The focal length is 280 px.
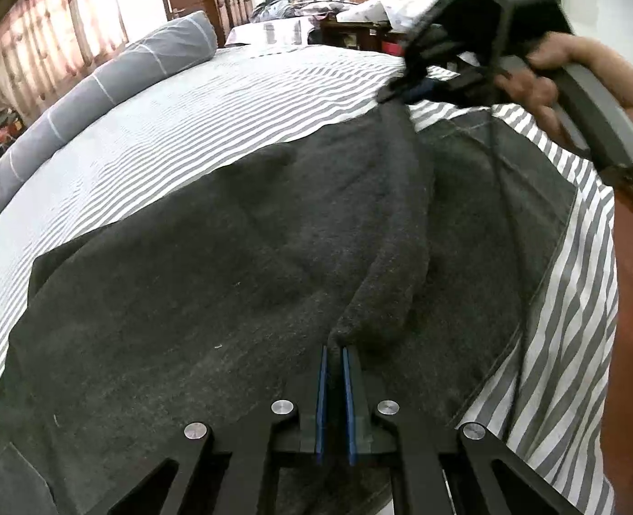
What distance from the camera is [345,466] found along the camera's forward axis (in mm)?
96

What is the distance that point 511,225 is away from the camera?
0.546 ft

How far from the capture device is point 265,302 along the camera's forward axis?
5.64 inches

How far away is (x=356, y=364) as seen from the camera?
0.319 ft

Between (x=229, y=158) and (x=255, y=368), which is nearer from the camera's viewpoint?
(x=255, y=368)

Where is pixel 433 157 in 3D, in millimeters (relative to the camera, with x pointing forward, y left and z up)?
(211, -97, 86)

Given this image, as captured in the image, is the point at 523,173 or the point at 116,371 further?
the point at 523,173

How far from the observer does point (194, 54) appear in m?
0.715

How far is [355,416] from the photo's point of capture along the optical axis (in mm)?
70

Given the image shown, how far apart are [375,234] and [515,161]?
0.184m

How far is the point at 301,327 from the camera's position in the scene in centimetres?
13.4

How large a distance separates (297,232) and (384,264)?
0.055 meters

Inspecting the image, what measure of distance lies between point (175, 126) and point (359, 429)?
1.358 feet

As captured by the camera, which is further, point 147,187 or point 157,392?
point 147,187

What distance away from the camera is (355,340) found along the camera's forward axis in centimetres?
12.2

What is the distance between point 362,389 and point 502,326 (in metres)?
0.103

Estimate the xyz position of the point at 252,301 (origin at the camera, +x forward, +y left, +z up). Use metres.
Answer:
(0.144, 0.034, -0.023)
